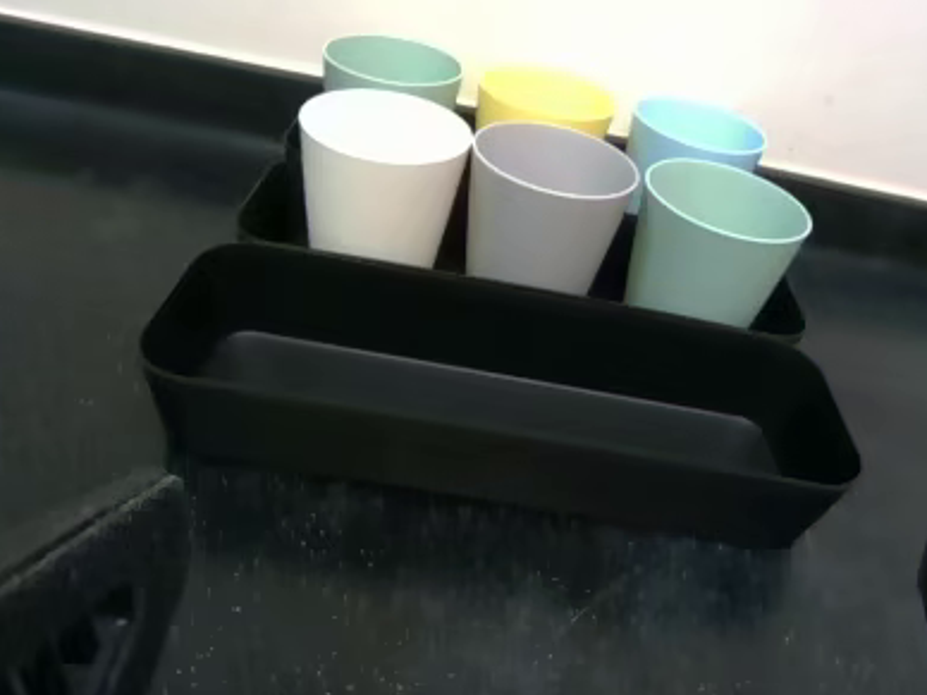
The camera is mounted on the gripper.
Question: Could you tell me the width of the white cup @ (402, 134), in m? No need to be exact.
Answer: 0.07 meters.

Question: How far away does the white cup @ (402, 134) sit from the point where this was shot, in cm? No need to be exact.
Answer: 37 centimeters.

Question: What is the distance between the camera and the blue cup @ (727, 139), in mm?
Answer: 434 millimeters.

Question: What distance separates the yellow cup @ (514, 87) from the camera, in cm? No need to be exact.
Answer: 44 centimeters.

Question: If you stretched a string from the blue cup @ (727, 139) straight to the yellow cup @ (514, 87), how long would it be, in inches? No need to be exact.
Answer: 5 inches.

